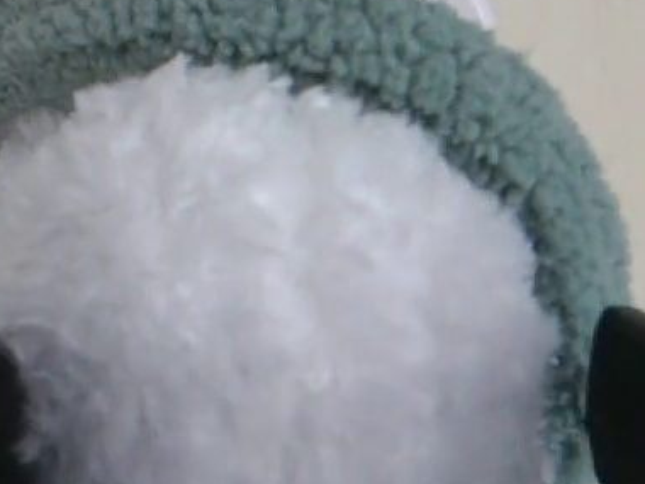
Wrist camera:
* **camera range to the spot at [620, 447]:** 4.5 inches
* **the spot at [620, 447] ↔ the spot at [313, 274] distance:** 1.8 inches
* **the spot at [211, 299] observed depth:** 4.0 inches
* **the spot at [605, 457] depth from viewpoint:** 4.6 inches
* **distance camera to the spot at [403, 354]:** 4.2 inches
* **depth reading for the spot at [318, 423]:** 4.1 inches
